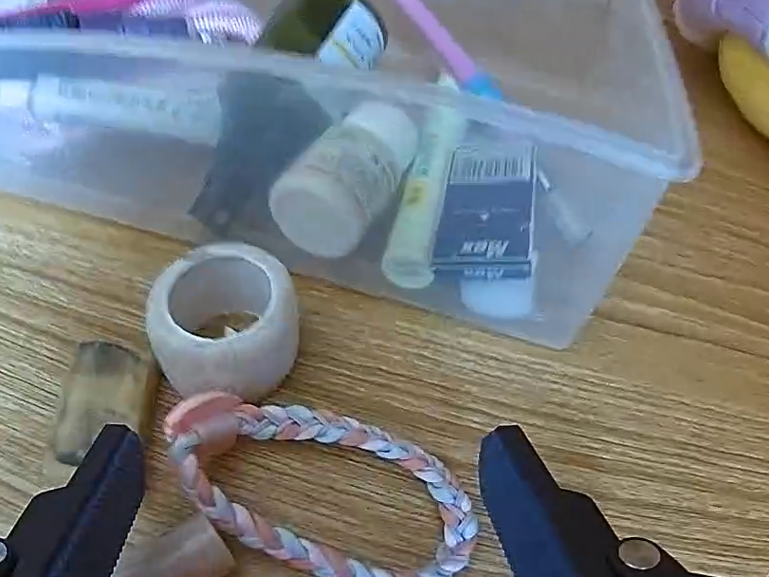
Query: Find the real distance, not the image one, between the white tape roll near (222, 279) and the small white bottle near (338, 189).
Options: 1.5 inches | 0.7 inches | 0.3 inches
Result: 1.5 inches
Query: How wide must the gripper open to fit around the white tape roll near (222, 279)?
Options: 5.9 inches | 1.5 inches | 0.7 inches | 2.9 inches
Result: 1.5 inches
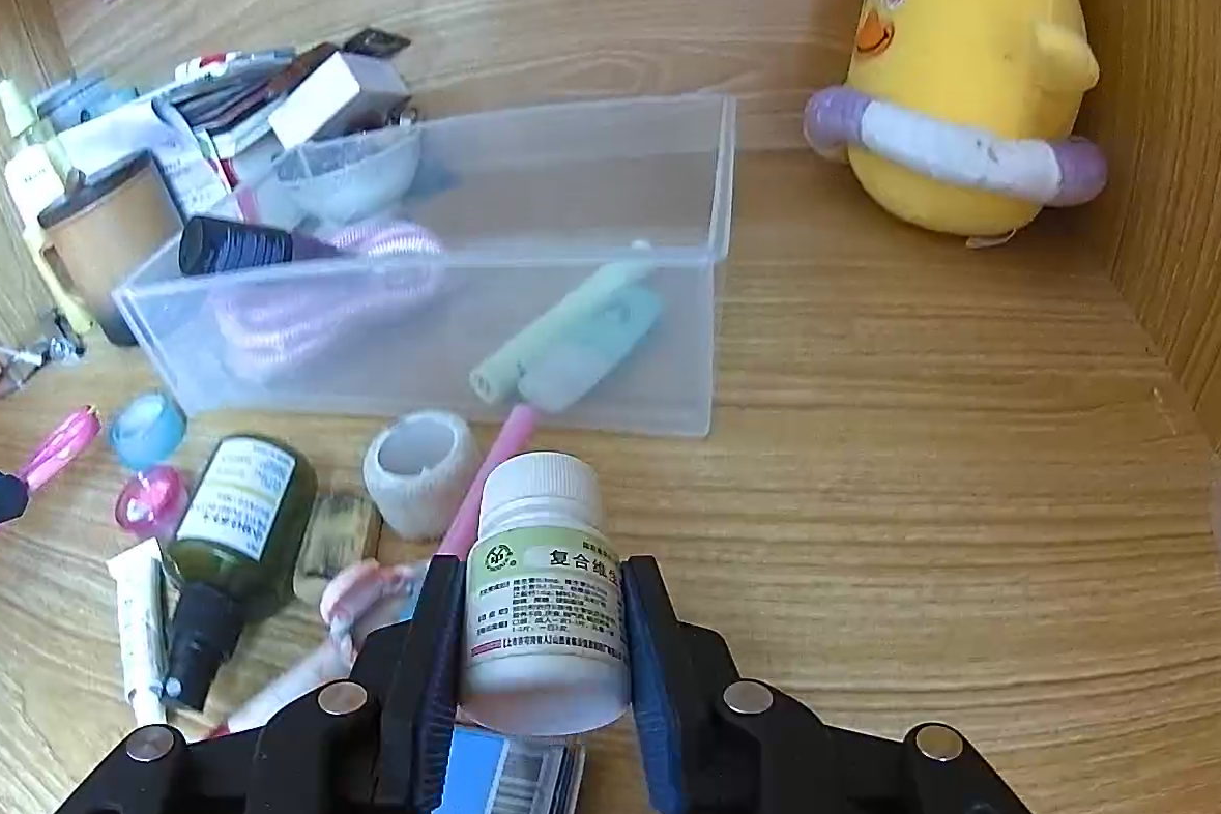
Query: Find the real distance, not the image one, between the yellow plush chick near (971, 20) and the white pill bottle near (546, 650).
Options: 21.3 inches | 40.6 inches | 77.3 inches | 11.2 inches
Result: 11.2 inches
Query: How wide must the gripper open to fit around the white pill bottle near (546, 650)?
Options: 0.5 inches | 1.0 inches | 0.3 inches
Result: 1.0 inches
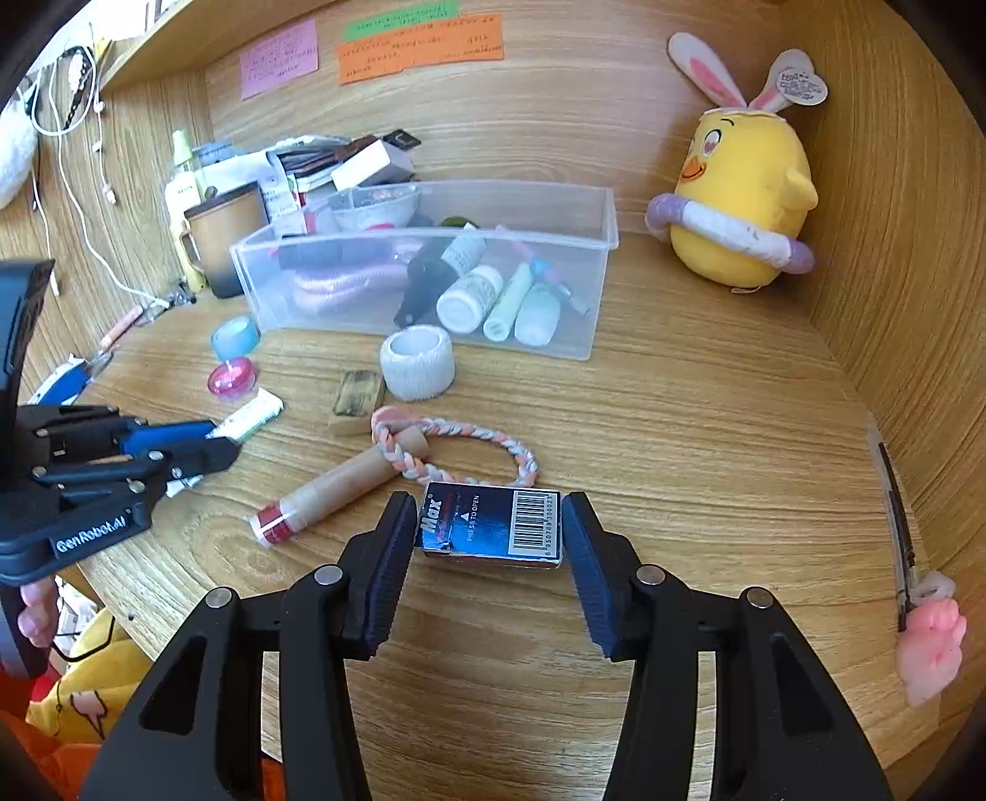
Query: Find the real distance, not the image one, between the yellow bunny-eared plush near (744, 168) and the pale green tube near (498, 326).
Options: 9.3 inches | 19.0 inches
Result: 9.3 inches
